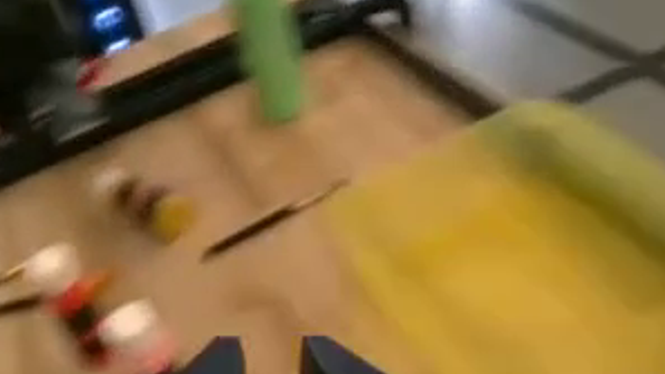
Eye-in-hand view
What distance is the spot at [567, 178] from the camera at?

0.573 m

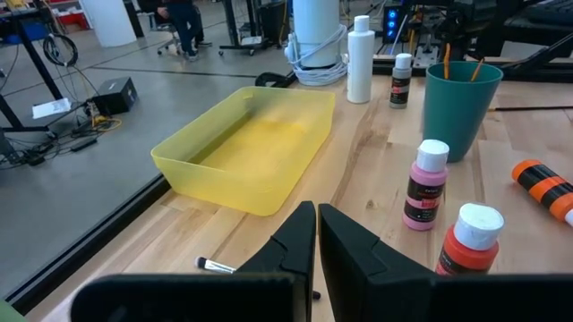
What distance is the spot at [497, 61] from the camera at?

0.696 m

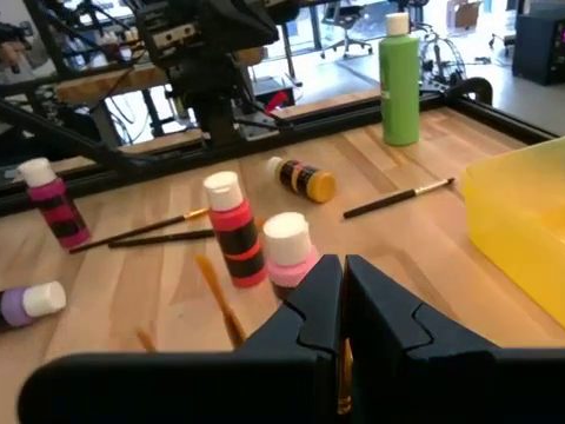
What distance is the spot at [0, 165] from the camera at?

1.787 m

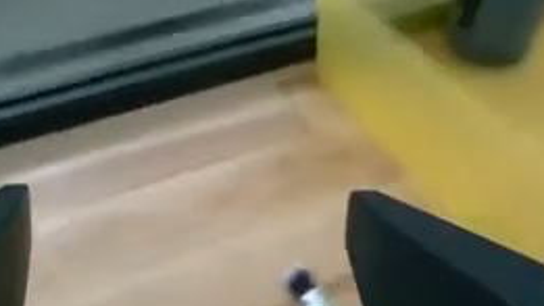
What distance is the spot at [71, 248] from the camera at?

0.288 m

